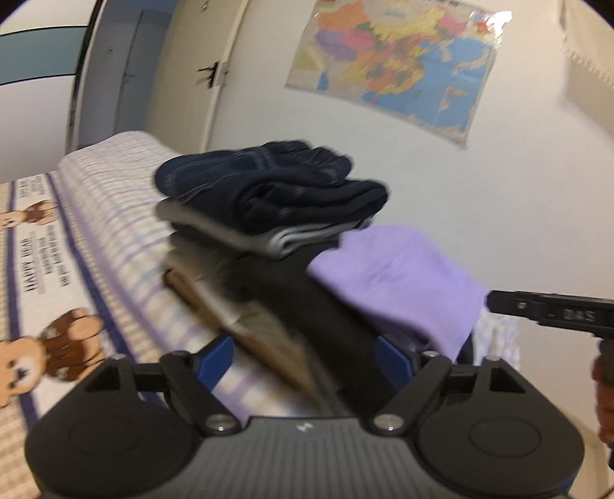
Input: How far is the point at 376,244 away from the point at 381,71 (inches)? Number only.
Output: 49.2
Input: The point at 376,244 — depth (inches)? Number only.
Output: 11.3
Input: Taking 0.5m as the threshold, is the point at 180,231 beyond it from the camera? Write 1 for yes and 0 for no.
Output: 0
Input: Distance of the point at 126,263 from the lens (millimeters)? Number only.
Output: 429
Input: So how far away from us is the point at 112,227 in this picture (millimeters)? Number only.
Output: 501
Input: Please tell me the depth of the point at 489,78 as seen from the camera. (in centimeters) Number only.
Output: 81.9
